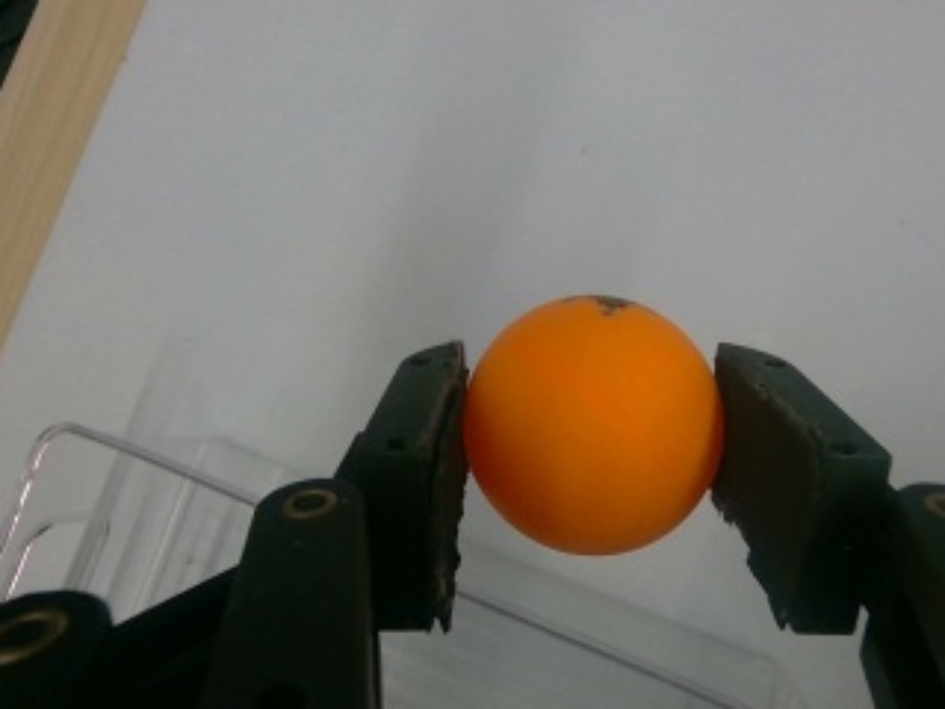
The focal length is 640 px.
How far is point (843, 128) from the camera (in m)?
0.254
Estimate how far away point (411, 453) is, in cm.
6.9
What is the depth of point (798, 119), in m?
0.258
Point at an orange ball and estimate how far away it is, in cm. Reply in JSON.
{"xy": [592, 403], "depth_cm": 7.7}
